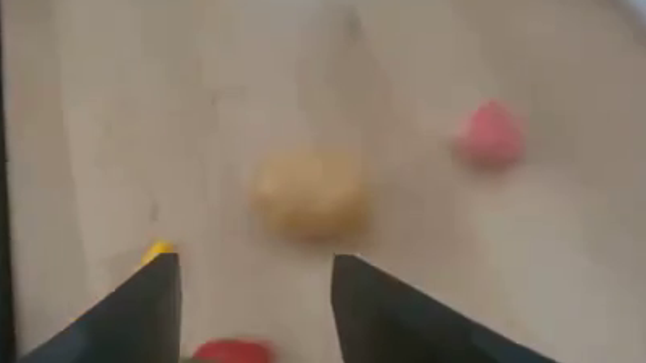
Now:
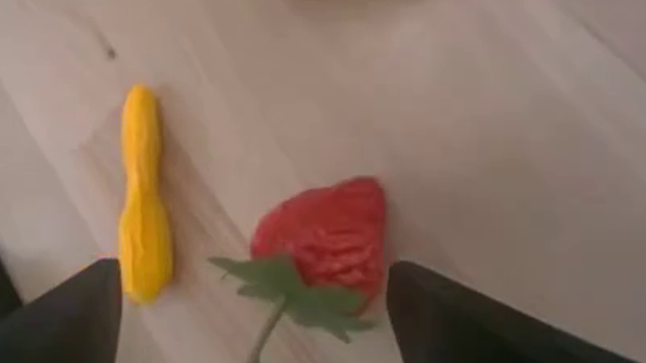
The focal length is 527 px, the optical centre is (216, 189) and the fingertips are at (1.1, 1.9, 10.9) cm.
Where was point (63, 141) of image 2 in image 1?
[99, 251]
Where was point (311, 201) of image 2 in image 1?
[231, 345]
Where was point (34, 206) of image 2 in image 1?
[58, 280]
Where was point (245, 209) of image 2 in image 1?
[196, 333]
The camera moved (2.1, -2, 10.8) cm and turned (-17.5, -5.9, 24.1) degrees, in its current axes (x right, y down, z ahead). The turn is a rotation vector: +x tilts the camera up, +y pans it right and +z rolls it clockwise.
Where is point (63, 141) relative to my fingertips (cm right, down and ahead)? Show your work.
In image 1: (99, 251)
Lens distortion: small
With the camera's turn undone = (99, 251) rotated by (17.5, 5.9, -24.1) degrees = (155, 124)
Parallax in x = 155 − 63 = 92 px
Pixels from centre = 155 − 216 = -61 px
Depth = (focal length × move right − pixels from centre × move ahead) / parallax = (527 × 2.1 − (-61) × 10.8) / 92 = (1106.7 − (-658.8)) / 92 = 1765.5 / 92 = 19.2 cm
Right of the camera = (x − centre x) × depth / focal length = (63 − 216) × 19.2 / 527 = -5.6 cm
Down from the camera = (y − centre y) × depth / focal length = (141 − 189) × 19.2 / 527 = -1.7 cm
Offset = (right, down, depth) − fingertips = (-5.6, -1.7, 19.2) − (1.1, 1.9, 10.9) = (-6.7, -3.6, 8.3) cm
Between the fingers? no
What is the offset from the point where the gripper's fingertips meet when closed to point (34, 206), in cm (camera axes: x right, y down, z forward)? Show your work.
In image 1: (58, 280)
Lens distortion: small
With the camera's turn undone = (58, 280) rotated by (17.5, 5.9, -24.1) degrees = (133, 165)
Parallax in x = 133 − 34 = 99 px
Pixels from centre = 133 − 216 = -83 px
Depth = (focal length × move right − pixels from centre × move ahead) / parallax = (527 × 2.1 − (-83) × 10.8) / 99 = (1106.7 − (-896.4)) / 99 = 2003.1 / 99 = 20.2 cm
Right of the camera = (x − centre x) × depth / focal length = (34 − 216) × 20.2 / 527 = -7.0 cm
Down from the camera = (y − centre y) × depth / focal length = (206 − 189) × 20.2 / 527 = 0.7 cm
Offset = (right, down, depth) − fingertips = (-7.0, 0.7, 20.2) − (1.1, 1.9, 10.9) = (-8.1, -1.2, 9.3) cm
Between the fingers? no
